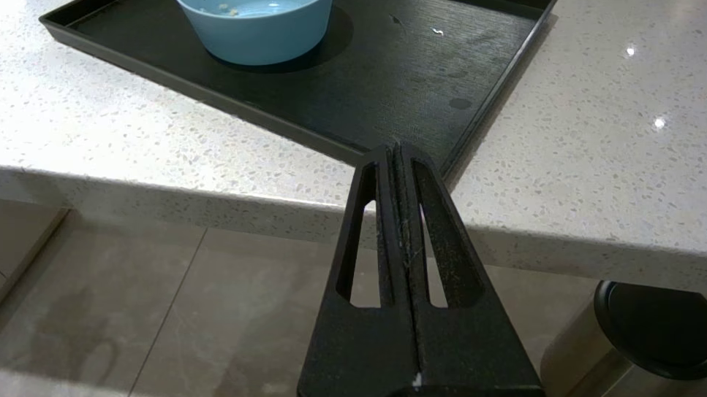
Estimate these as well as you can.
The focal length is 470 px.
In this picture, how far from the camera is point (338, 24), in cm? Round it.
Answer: 38 cm, roughly.
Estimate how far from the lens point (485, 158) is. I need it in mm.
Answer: Point (485, 158) sits about 282 mm away.
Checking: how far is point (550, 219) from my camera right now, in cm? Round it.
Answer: About 25 cm from the camera.
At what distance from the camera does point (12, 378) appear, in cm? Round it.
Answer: Close to 104 cm.
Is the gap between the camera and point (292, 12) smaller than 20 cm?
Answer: No
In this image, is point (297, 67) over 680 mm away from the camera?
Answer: No
